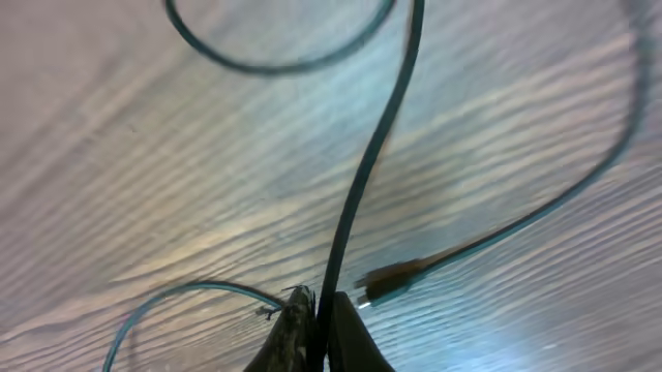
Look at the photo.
what's the real distance the surface at x=424, y=190 to the surface at x=99, y=266
a: 12 inches
b: 6 inches
c: 17 inches
d: 8 inches
d

At what distance from the camera does the surface at x=403, y=131 appear?
a: 13 inches
b: 7 inches
c: 22 inches
b

I want to know how far the surface at x=282, y=81 is from the camera.
a: 2 inches
b: 7 inches
c: 3 inches
b

Is the gap between the camera and the surface at x=193, y=167 smaller than 5 inches?
a: Yes
b: No
b

Judge whether the surface at x=211, y=290 lies more than 20 inches away from the camera.
a: Yes
b: No
b

nearer the camera? the surface at x=424, y=190 or the surface at x=99, y=266
a: the surface at x=424, y=190
b: the surface at x=99, y=266
a

the depth at the surface at x=355, y=253?
a: 4 inches
b: 8 inches
b

what is distance between the surface at x=403, y=131 and the surface at x=282, y=81
a: 3 inches
b: 10 inches
c: 5 inches
d: 17 inches
a

